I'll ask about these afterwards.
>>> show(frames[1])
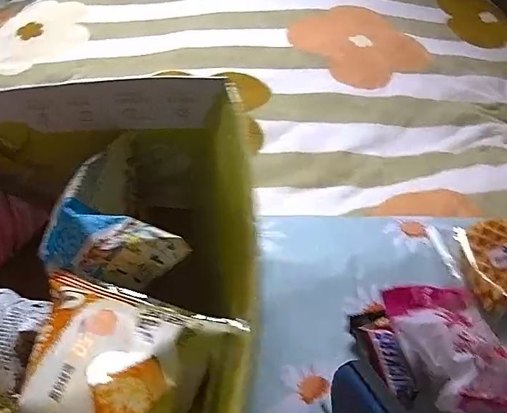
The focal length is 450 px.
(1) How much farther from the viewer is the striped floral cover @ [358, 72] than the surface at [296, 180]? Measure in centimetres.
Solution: about 15.7 centimetres
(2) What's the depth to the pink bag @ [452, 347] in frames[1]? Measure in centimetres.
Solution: about 25.8 centimetres
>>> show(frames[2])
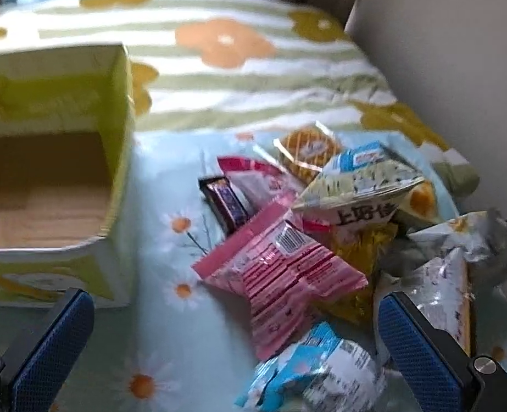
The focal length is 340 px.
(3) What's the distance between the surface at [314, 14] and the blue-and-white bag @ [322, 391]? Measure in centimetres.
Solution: about 128.0 centimetres
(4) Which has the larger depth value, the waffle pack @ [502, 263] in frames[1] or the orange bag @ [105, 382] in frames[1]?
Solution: the waffle pack
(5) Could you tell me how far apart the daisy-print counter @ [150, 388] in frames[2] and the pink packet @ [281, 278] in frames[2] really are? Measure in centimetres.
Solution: about 15.0 centimetres
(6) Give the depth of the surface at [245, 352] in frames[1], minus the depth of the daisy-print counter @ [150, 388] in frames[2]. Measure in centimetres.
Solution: -7.9 centimetres
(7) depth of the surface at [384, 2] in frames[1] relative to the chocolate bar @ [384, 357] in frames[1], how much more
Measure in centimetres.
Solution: about 67.6 centimetres
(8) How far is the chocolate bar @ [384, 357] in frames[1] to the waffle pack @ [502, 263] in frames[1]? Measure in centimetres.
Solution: about 13.1 centimetres
